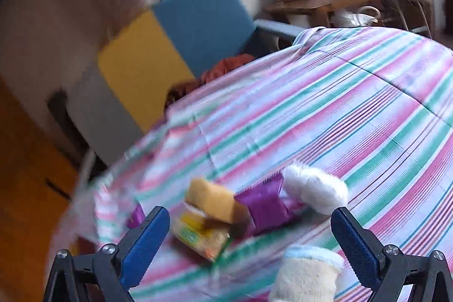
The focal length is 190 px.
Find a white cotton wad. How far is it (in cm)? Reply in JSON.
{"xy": [322, 191], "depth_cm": 17.4}
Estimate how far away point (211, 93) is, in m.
0.428
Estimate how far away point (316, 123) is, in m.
0.274
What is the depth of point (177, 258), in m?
0.226
